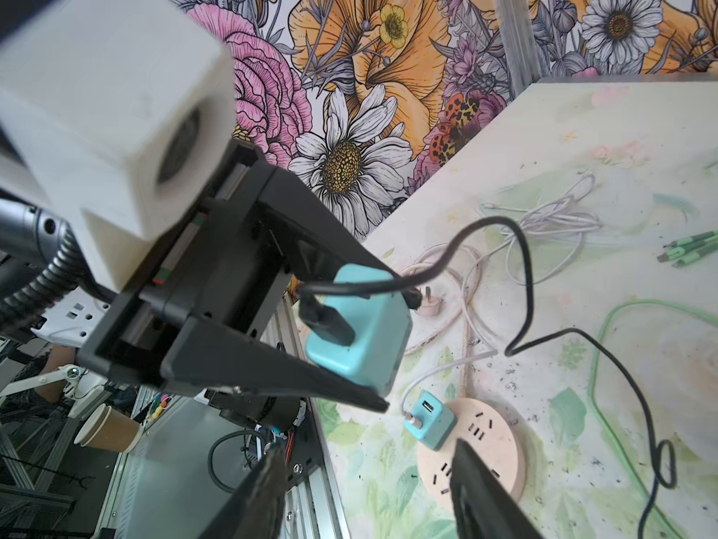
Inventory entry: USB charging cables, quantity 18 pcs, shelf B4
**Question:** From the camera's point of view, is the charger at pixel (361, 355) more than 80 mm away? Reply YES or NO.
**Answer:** YES

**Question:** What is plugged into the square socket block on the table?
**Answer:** The socket block on the table is round, not square, and a small turquoise USB charger is plugged into it.

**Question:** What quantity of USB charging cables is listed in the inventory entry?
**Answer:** 18 pcs

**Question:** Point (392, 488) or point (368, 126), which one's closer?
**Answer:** point (392, 488)

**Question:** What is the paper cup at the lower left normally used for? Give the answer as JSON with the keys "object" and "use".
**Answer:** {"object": "paper cup", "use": "holding drinks"}

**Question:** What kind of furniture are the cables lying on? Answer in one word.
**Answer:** Table

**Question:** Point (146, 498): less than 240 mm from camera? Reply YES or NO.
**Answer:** NO

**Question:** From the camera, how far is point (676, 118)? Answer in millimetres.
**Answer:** approx. 402 mm

